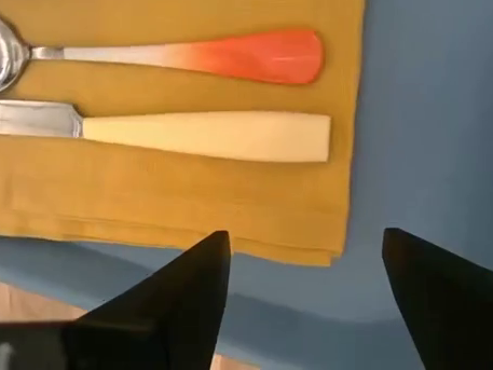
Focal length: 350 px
To center on the napkin at (139, 187), the arm must translate left.
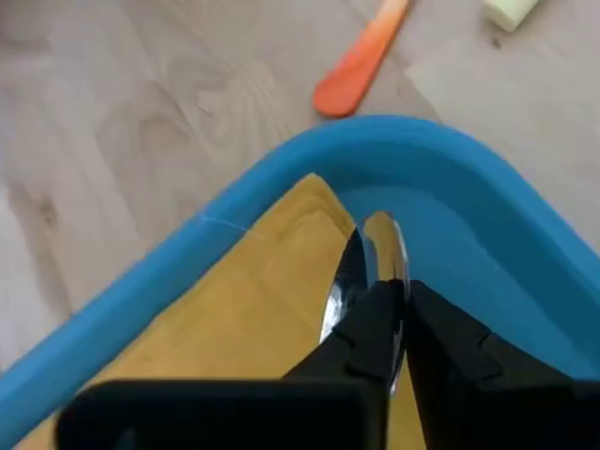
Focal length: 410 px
To center on the orange handle at (358, 61), the arm must translate left.
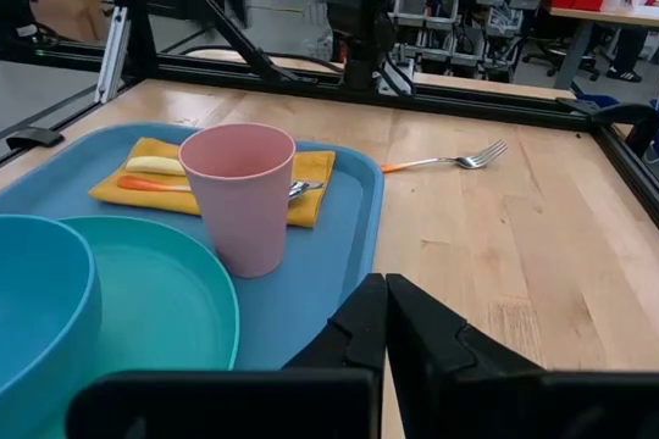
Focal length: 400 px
To center on the orange-handled utensil at (151, 184), the arm must translate left.
